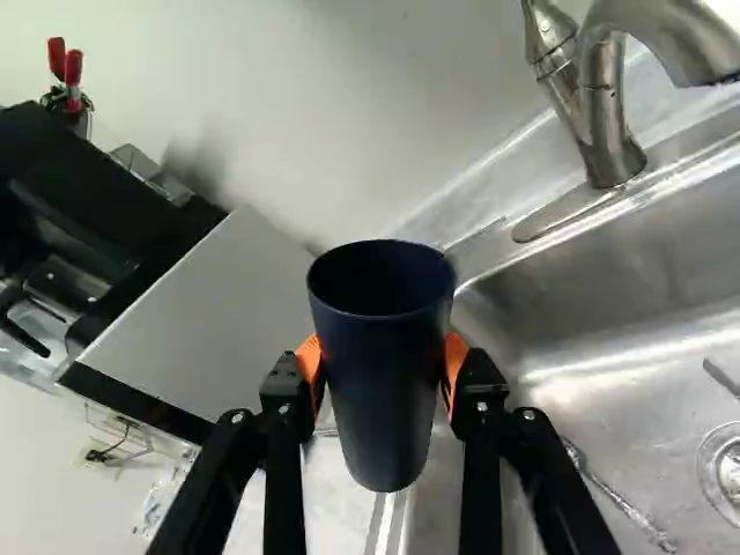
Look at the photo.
Which sits closer to the camera, the spot at column 178, row 156 or the spot at column 576, row 348, in this frame?
The spot at column 576, row 348.
For this image, determine the depth of the spot at column 309, row 75. Measure in mm. Roughly is fine.
413 mm.
Give me the range from the camera to the spot at column 184, row 252. Measure in mm. Roughly is fine.
439 mm.
